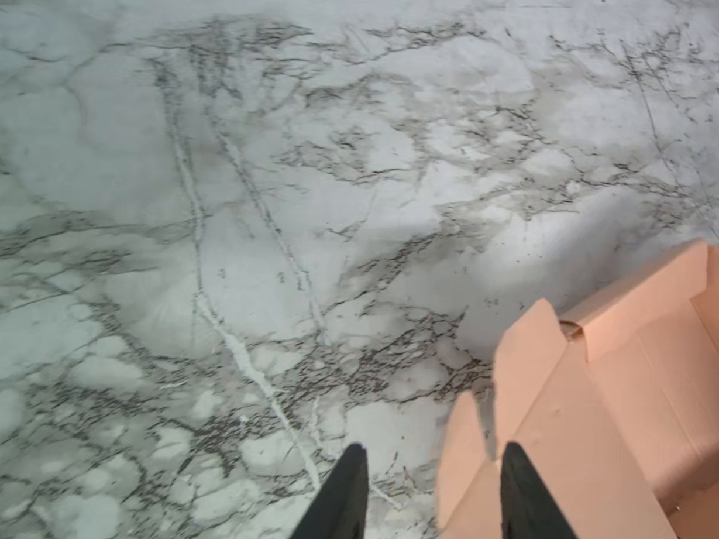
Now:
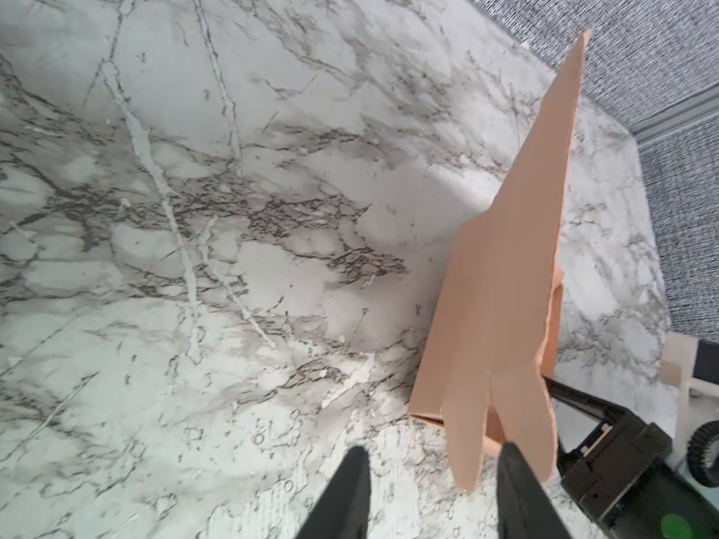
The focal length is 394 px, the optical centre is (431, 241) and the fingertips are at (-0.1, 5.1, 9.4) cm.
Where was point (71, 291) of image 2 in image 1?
[225, 515]
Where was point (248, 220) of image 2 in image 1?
[347, 387]
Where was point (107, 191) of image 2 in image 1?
[228, 415]
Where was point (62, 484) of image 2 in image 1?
out of view
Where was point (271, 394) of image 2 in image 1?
out of view
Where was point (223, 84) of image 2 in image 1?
[292, 258]
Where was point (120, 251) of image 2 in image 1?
[251, 465]
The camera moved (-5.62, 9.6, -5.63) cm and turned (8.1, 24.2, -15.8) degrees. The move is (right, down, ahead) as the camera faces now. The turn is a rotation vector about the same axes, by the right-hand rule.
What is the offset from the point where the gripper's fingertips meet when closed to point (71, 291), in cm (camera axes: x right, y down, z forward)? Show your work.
Same point in image 1: (225, 515)
Lens distortion: small
With the camera's turn undone = (225, 515) rotated by (-8.1, -24.2, 15.8) degrees = (-292, 648)
Disparity in x = -292 - 71 = -363 px
Pixels from centre = -292 - 431 = -723 px
Depth = (focal length * move right - pixels from centre * move ahead) / disparity = (394 * (-5.62) - (-723) * (-5.63)) / (-363) = (-2214.28 - 4070.49) / (-363) = -6284.77 / (-363) = 17.3 cm
Right of the camera ≈ -15.9 cm
Down from the camera ≈ 2.0 cm
From the fingertips = (right, down, depth) - fingertips = (-15.9, 2.0, 17.3) - (-0.1, 5.1, 9.4) = (-15.8, -3.1, 7.9) cm
Between the fingers? no
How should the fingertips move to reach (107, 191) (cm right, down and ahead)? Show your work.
Same point in image 1: (228, 415)
Lens distortion: small
With the camera's turn undone = (228, 415) rotated by (-8.1, -24.2, 15.8) degrees = (-190, 462)
Disparity in x = -190 - 107 = -297 px
Pixels from centre = -190 - 431 = -621 px
Depth = (focal length * move right - pixels from centre * move ahead) / disparity = (394 * (-5.62) - (-621) * (-5.63)) / (-297) = (-2214.28 - 3496.23) / (-297) = -5710.51 / (-297) = 19.2 cm
Right of the camera ≈ -15.9 cm
Down from the camera ≈ -2.3 cm
From the fingertips = (right, down, depth) - fingertips = (-15.9, -2.3, 19.2) - (-0.1, 5.1, 9.4) = (-15.8, -7.4, 9.8) cm
Between the fingers? no
